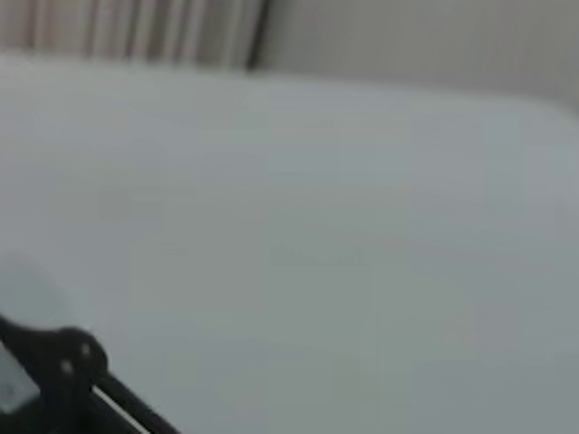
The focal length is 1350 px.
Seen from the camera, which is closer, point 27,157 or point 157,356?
point 157,356

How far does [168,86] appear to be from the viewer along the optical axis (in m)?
0.736

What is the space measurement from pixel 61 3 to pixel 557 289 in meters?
1.113

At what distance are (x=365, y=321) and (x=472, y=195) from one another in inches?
5.50

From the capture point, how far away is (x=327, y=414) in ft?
1.739

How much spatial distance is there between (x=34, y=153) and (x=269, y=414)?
20.1 centimetres

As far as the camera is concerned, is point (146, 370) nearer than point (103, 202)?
Yes

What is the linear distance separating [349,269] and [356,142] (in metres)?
0.122

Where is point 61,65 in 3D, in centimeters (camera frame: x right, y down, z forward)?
(-12.2, -8.2, 72.6)

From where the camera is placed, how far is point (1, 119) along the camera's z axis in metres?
0.666

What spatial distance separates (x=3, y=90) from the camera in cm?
69.1

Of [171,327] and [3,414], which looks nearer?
[3,414]

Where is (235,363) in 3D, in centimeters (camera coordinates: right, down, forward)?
(-2.1, 5.9, 54.4)

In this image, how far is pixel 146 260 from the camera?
59.1 centimetres

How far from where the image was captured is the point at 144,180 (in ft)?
2.122

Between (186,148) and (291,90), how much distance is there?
103 mm

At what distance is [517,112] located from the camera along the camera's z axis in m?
0.799

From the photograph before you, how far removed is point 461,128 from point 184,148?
170mm

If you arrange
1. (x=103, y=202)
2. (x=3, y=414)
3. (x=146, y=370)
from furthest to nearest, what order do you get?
(x=103, y=202) > (x=146, y=370) > (x=3, y=414)

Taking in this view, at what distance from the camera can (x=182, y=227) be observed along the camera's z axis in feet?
2.033

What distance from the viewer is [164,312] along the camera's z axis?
56.2 centimetres

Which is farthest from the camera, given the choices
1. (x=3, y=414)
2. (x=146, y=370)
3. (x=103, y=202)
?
(x=103, y=202)

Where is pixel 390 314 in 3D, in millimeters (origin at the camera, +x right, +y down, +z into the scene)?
(44, 43, 598)
